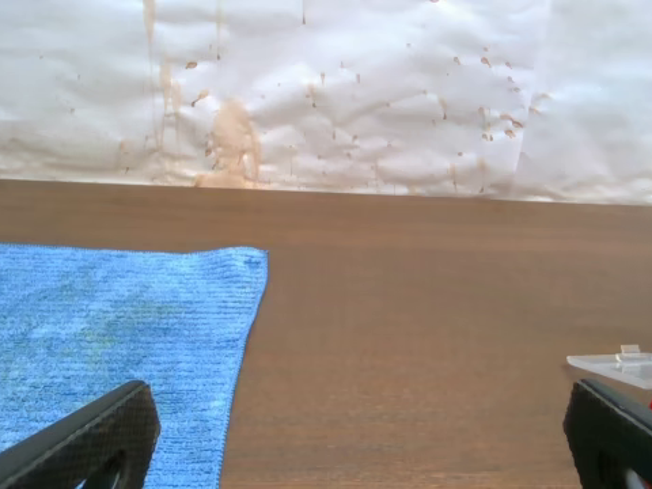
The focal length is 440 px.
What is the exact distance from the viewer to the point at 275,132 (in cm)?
59.6

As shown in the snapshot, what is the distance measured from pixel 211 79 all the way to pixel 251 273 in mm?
283

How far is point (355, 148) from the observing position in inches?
23.75

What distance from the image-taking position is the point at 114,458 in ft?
0.29

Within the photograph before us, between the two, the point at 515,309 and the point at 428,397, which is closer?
the point at 428,397

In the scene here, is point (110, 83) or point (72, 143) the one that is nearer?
point (110, 83)

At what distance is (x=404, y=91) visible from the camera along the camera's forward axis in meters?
0.57

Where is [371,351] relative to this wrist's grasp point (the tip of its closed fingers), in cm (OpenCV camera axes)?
(3.2, 5.0, 25.8)

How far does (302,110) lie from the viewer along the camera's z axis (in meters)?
0.58

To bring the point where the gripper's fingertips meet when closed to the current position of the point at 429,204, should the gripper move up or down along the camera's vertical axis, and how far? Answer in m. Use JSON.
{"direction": "up", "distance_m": 0.091}

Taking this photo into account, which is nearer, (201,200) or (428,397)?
(428,397)

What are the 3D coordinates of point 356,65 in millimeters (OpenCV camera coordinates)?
(40, -226, 556)

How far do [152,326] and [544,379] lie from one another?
12.41 inches

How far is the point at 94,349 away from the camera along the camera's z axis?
0.34 meters

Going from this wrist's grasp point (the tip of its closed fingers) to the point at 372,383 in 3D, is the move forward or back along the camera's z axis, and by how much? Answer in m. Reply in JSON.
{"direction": "forward", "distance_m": 0.228}

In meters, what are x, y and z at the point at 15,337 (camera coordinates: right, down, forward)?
(-0.241, 0.073, 0.355)

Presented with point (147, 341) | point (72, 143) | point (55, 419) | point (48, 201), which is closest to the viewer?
point (55, 419)

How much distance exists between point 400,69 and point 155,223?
0.36 metres

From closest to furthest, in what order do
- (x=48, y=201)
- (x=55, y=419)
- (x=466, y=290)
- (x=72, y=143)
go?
(x=55, y=419)
(x=466, y=290)
(x=48, y=201)
(x=72, y=143)

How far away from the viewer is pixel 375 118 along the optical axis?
584 millimetres

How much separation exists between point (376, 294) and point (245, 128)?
1.016 ft

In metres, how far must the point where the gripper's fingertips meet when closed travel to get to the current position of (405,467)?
0.20

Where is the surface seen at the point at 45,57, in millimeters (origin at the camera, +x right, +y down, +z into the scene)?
(-344, -230, 559)

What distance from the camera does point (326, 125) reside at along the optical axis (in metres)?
0.59

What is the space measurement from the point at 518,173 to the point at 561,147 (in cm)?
6.7

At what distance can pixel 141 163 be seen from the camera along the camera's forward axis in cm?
62.1

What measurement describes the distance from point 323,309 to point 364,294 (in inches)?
1.77
